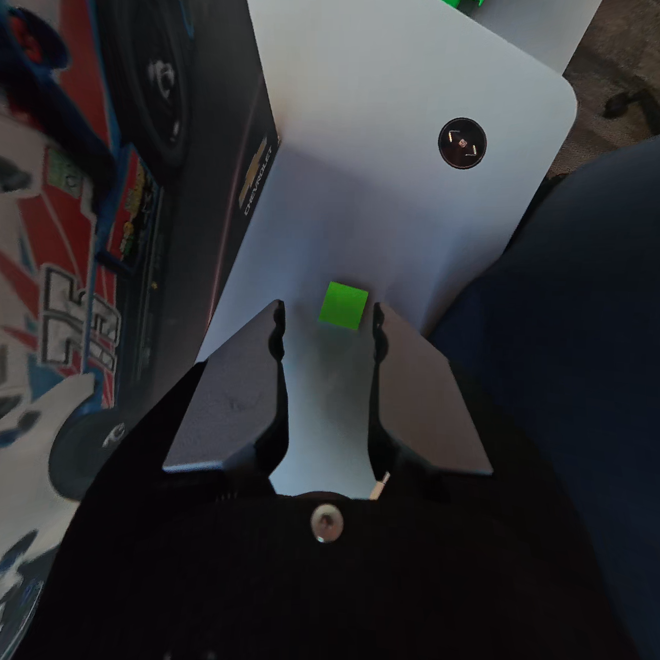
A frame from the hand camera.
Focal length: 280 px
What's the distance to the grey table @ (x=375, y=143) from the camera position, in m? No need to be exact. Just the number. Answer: 0.19
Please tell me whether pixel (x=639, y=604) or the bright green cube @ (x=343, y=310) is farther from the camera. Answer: bright green cube @ (x=343, y=310)
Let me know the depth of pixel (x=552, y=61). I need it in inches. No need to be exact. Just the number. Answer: 10
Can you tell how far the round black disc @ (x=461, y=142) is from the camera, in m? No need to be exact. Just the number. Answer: 0.20
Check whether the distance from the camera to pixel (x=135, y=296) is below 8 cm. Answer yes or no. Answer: no
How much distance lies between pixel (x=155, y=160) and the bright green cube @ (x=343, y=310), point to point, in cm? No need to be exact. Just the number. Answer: 11
